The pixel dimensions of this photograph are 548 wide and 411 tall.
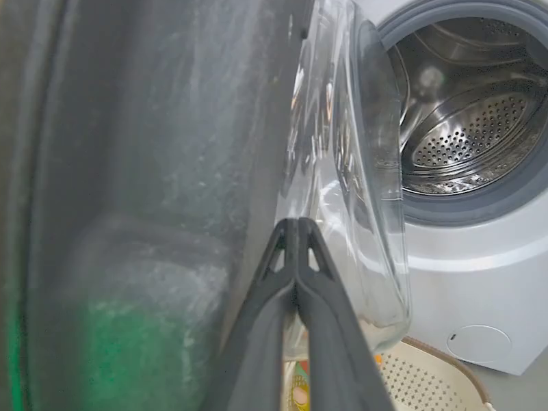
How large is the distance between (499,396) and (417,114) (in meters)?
0.642

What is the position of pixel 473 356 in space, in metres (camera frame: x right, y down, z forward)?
(0.394, 0.303, 0.620)

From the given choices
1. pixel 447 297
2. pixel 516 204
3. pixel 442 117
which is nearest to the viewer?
pixel 516 204

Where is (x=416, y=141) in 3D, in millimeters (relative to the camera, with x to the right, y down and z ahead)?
(364, -163, 825)

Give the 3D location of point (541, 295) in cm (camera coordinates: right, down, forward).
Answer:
(44.3, 15.1, 50.6)

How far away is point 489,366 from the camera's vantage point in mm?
621

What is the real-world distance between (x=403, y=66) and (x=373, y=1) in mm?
381

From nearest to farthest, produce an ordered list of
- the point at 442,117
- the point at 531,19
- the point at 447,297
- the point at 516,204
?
1. the point at 531,19
2. the point at 516,204
3. the point at 447,297
4. the point at 442,117

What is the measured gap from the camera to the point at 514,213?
47.6 cm

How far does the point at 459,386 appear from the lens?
1.616ft

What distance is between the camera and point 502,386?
0.621m

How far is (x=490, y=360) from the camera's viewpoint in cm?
61.1

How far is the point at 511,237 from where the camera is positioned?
49.3 centimetres

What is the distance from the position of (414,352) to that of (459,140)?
491 mm

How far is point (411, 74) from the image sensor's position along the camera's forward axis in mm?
759

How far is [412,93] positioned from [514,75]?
0.707 ft

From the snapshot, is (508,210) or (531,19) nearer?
(531,19)

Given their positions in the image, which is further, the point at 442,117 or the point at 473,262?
the point at 442,117

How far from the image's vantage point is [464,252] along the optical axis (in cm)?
53.1

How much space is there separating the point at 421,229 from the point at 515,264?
156 mm

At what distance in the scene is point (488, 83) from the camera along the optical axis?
667 millimetres

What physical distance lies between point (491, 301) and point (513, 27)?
1.417ft

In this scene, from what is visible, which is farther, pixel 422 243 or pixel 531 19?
pixel 422 243
